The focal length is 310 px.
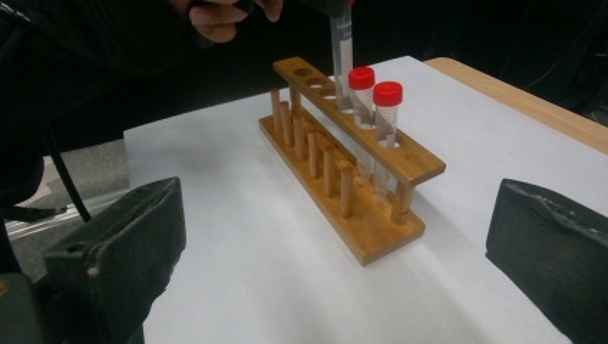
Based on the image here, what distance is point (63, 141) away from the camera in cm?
117.9

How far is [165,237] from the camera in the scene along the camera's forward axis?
3.02 inches

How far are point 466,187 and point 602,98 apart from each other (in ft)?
4.888

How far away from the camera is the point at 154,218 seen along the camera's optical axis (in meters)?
0.072

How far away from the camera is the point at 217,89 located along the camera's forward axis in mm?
1147

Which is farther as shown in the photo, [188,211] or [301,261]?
[188,211]

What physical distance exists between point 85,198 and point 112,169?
0.175m

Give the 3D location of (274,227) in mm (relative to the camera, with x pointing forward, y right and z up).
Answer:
(301, -28, -54)

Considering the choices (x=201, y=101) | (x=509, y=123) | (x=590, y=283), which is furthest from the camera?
(x=201, y=101)

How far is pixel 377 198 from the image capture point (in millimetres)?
298

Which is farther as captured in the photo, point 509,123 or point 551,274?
point 509,123

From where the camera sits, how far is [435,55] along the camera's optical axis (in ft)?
4.871

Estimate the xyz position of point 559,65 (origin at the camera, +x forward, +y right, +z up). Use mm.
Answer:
(1220, 1011, 419)

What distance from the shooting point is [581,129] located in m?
0.424

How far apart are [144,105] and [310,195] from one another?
1.057m

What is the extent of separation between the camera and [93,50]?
25.6 cm

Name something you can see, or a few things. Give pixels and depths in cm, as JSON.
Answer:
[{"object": "held tube", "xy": [343, 49], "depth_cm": 25.3}]

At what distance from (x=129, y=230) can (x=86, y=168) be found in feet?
5.308
